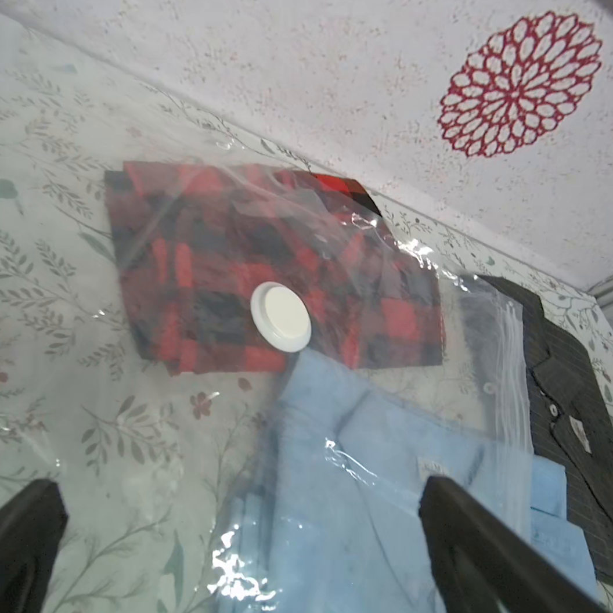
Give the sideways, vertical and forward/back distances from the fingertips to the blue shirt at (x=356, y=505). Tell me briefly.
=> About 7.2 cm right, 16.4 cm down and 11.0 cm forward.
